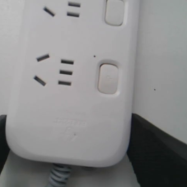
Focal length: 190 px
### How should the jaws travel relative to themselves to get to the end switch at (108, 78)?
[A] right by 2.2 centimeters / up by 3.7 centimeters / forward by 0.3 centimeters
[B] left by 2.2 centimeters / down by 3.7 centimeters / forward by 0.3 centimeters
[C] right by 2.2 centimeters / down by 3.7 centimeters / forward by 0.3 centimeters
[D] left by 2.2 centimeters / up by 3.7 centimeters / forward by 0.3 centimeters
A

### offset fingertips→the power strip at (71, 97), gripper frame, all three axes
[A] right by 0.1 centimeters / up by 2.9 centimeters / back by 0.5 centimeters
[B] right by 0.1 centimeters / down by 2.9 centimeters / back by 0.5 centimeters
A

